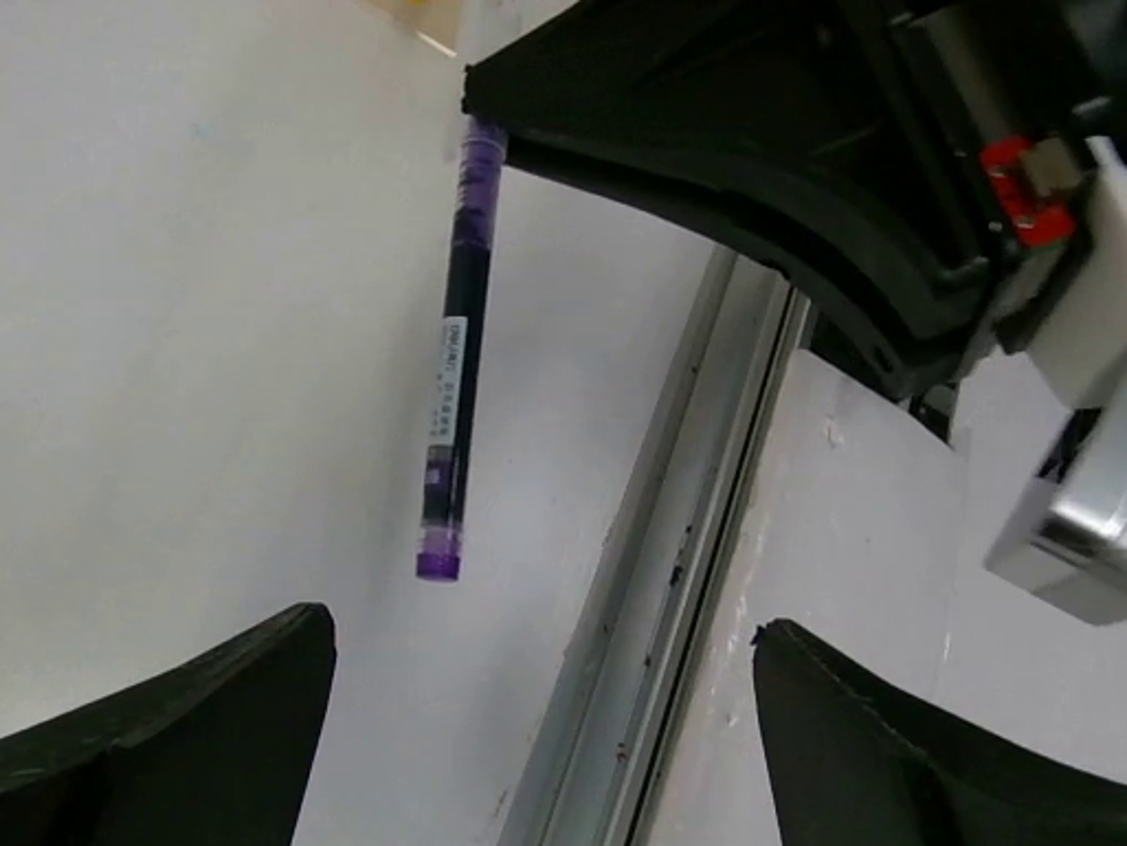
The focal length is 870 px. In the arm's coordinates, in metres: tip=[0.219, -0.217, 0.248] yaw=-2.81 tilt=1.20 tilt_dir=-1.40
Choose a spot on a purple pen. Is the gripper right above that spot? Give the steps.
Purple pen: pixel (482, 148)
Spot straight below the gripper: (343, 721)
Gap right in the image ≈ -0.008 m, ignoring height (the point only appears right of the landing spot because of the viewpoint)
Gap up in the image ≈ 0.116 m
Image right, in the arm's axes = (cos(yaw), sin(yaw)) = (cos(-2.81), sin(-2.81)) = (-0.946, -0.326)
Image up, in the arm's axes = (-sin(yaw), cos(yaw)) = (0.326, -0.946)
Move = gap right × image right + gap up × image up = -0.008 × (-0.946, -0.326) + 0.116 × (0.326, -0.946) = (0.045, -0.107) m
New position = tip + move = (0.219, -0.217) + (0.045, -0.107) = (0.264, -0.324) m
Length of the move = √(0.045² + (-0.107)²) = 0.116 m
Lined up (within 0.02 m)? 0.116 ≥ 0.02, so no
